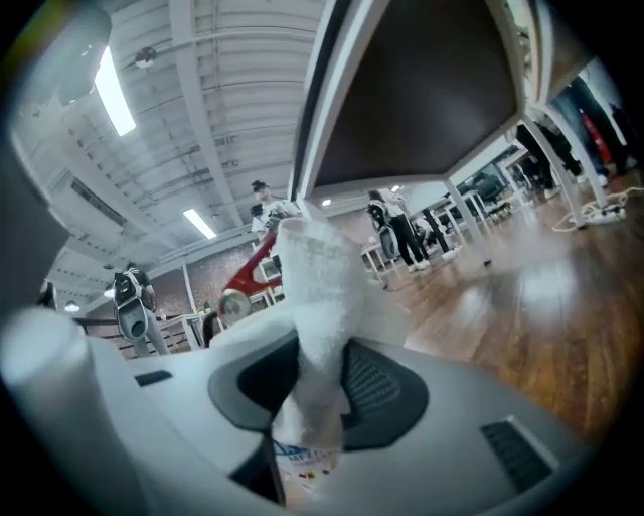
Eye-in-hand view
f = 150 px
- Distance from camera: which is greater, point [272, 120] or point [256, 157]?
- Point [256, 157]
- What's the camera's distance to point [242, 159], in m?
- 2.31 m
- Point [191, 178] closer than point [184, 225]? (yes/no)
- Yes
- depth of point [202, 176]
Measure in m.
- 2.19 m
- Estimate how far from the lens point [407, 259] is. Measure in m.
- 1.88 m
